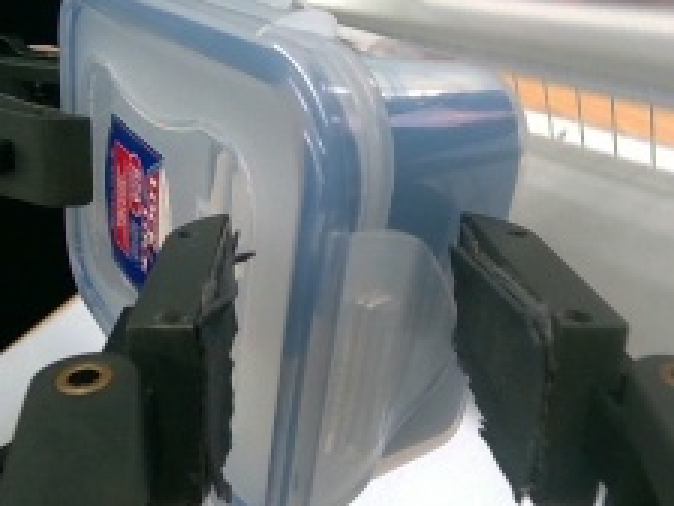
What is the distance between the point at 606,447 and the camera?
0.073 metres

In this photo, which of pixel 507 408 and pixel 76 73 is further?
pixel 76 73

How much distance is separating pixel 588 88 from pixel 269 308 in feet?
0.507

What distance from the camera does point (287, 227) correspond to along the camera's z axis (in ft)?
0.298

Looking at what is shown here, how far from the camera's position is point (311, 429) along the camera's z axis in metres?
0.097

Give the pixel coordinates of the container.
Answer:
(287, 158)

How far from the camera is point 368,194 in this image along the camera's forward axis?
87 mm

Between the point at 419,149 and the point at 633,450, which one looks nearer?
the point at 633,450

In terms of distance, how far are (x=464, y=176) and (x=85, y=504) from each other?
72 millimetres

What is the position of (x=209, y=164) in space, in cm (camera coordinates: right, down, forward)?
(-2.3, -1.6, 11.8)

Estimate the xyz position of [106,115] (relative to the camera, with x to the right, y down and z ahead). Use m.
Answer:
(-0.062, -0.037, 0.171)

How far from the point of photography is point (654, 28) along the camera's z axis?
18.8 cm

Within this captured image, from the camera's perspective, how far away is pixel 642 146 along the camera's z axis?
1.423ft

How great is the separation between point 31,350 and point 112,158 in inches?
16.12

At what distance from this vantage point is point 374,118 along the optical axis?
0.086 meters

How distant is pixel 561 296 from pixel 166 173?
0.094m

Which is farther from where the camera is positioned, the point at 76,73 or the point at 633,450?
the point at 76,73

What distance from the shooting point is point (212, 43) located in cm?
10.5
